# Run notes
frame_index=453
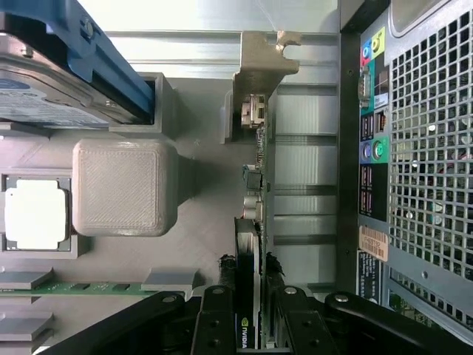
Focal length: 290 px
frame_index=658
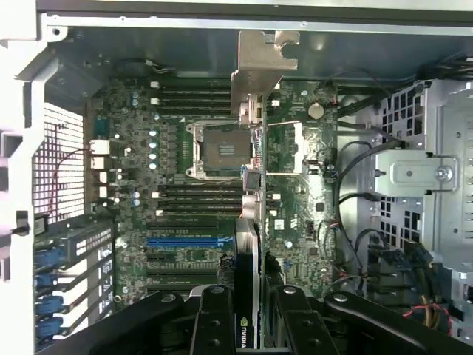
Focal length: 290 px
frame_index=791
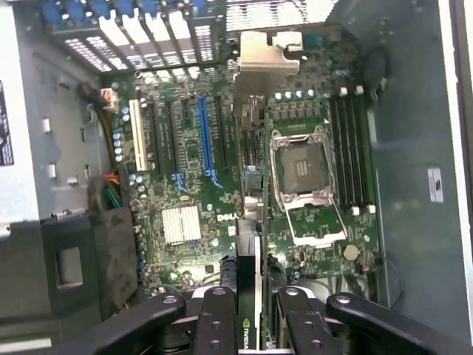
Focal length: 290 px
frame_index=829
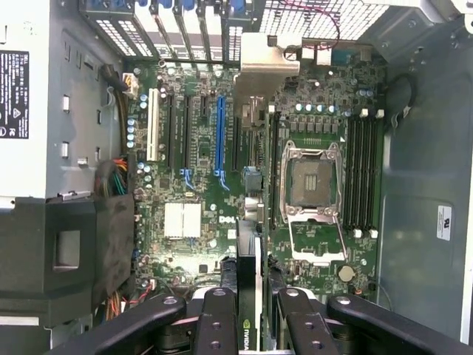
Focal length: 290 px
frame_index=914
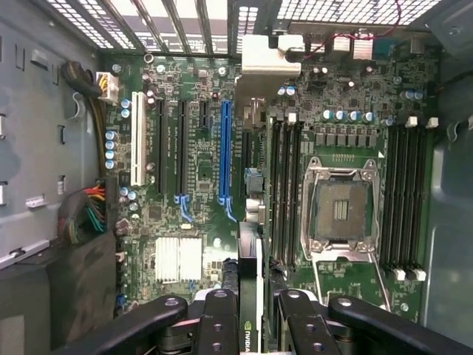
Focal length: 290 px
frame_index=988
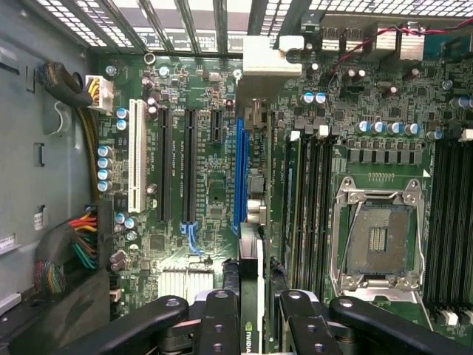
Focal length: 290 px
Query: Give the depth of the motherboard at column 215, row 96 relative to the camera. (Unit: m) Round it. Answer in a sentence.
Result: The picture puts the motherboard at column 215, row 96 at a depth of 0.23 m.
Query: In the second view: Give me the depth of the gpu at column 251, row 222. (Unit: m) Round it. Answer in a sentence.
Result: The range from the camera to the gpu at column 251, row 222 is 0.16 m.
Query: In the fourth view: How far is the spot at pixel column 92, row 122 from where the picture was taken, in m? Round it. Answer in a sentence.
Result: The spot at pixel column 92, row 122 sits 0.29 m from the camera.
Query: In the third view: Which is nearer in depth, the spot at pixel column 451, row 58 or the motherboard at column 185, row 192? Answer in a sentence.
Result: Looking at the spot at pixel column 451, row 58 and the motherboard at column 185, row 192, what sits nearer the lens is the spot at pixel column 451, row 58.
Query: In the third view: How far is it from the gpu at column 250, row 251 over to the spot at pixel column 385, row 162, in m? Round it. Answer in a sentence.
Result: From the gpu at column 250, row 251 to the spot at pixel column 385, row 162 it is 0.27 m.
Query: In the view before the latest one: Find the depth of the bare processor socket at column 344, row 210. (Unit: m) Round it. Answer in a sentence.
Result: From where the picture was taken, the bare processor socket at column 344, row 210 is about 0.29 m away.
